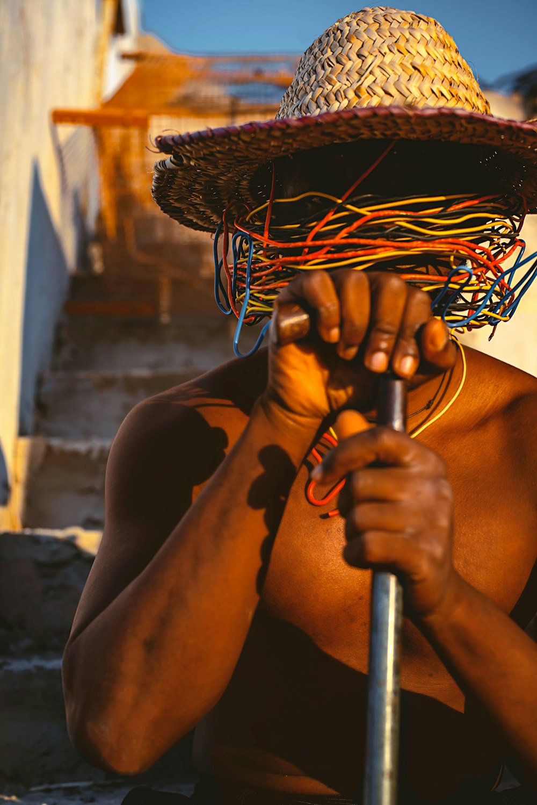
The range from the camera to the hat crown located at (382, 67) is one thousand sixty millimetres.
